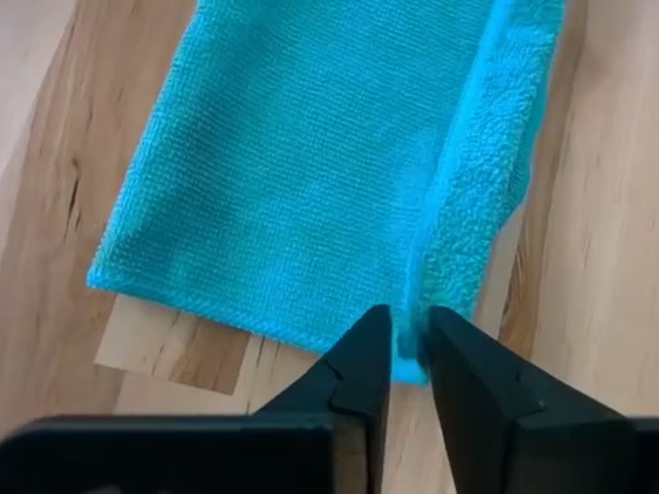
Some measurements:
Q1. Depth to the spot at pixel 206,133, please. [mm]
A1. 145 millimetres.

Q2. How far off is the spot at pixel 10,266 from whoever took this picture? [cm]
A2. 14.9 centimetres.

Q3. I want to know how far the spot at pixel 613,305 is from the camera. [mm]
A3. 171 millimetres.

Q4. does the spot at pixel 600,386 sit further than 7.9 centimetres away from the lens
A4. Yes.

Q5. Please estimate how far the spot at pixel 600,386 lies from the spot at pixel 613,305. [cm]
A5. 3.3 centimetres.

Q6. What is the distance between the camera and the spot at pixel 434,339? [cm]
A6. 9.2 centimetres.

